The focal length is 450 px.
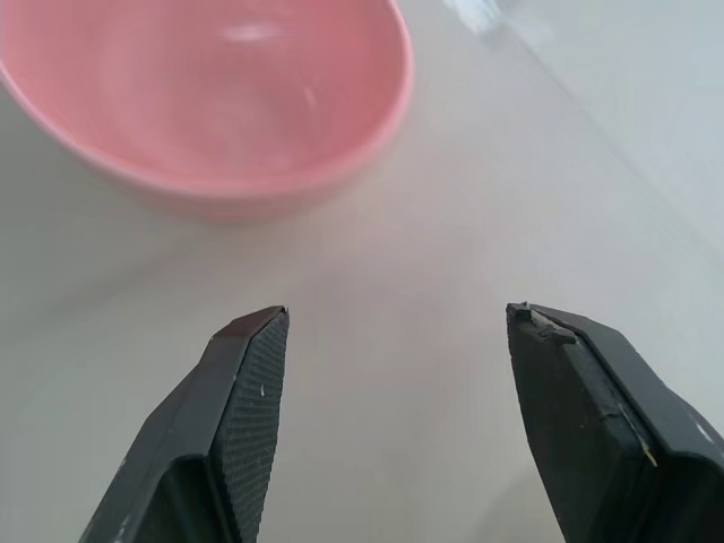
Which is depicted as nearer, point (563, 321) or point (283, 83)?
point (563, 321)

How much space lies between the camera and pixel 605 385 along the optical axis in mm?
65

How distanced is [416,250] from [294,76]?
0.096 meters

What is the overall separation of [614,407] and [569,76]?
278 millimetres

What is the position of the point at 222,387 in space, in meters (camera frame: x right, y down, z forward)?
(-0.020, 0.017, 0.067)

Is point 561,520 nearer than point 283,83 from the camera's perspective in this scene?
Yes

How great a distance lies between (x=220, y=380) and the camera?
6.8 centimetres

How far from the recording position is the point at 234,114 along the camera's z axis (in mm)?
194

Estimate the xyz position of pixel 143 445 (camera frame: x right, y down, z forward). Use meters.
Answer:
(-0.029, 0.024, 0.061)

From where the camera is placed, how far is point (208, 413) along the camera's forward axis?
63mm

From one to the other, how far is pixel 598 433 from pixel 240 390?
5.2cm

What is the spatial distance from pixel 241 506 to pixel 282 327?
0.039 meters

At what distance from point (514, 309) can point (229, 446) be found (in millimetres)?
65

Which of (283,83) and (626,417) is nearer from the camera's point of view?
(626,417)

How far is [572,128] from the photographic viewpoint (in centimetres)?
26.4

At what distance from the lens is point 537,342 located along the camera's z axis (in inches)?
3.24

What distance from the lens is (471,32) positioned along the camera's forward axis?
26.6 centimetres

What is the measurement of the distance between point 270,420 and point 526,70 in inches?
10.53

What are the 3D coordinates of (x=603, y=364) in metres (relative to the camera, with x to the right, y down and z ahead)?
(0.038, 0.015, 0.069)

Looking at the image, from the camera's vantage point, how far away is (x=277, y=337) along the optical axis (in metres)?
0.094

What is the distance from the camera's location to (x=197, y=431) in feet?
0.198
